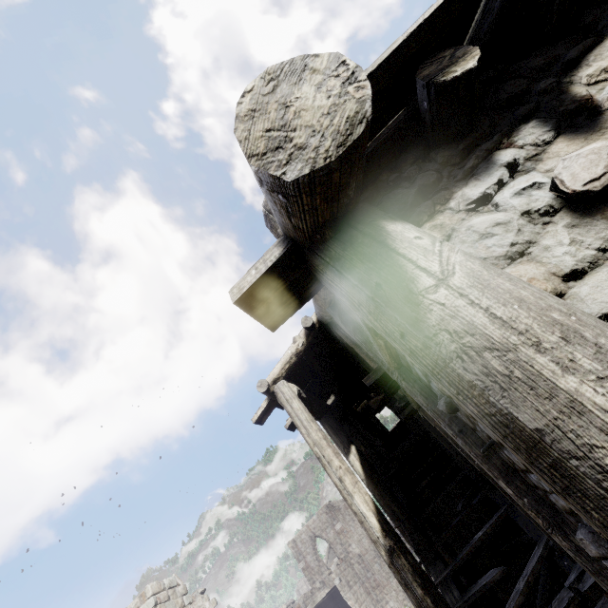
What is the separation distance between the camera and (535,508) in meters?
2.58

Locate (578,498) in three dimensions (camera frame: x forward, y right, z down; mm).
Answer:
(921, 831, 589)

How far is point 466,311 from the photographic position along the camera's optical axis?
1.14 meters

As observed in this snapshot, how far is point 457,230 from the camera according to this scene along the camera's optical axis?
1522 mm

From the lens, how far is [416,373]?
3.19m

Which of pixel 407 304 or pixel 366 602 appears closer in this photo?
pixel 407 304

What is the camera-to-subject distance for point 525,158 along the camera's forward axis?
157 centimetres

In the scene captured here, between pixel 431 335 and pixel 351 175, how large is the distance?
0.75m

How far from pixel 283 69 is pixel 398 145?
3.21 feet

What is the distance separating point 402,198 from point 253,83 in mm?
997

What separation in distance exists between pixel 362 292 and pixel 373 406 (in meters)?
3.58

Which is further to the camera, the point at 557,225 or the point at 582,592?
the point at 582,592

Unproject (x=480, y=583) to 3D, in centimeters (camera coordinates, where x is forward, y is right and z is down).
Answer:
(545, 316, 501)

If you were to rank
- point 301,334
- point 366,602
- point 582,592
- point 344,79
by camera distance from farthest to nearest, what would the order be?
point 366,602 > point 301,334 > point 582,592 > point 344,79

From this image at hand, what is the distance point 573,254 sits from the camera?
124 cm

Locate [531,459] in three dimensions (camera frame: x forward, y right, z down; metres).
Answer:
(1.02, 0.76, 0.52)

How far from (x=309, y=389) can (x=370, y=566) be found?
30285 millimetres

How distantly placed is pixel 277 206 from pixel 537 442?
52.4 inches

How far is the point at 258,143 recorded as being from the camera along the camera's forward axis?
3.86ft

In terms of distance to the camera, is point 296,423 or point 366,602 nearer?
point 296,423

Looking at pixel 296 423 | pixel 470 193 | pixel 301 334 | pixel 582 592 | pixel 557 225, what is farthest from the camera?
pixel 301 334

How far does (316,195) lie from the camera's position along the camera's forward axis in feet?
4.16

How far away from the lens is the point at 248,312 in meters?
1.88
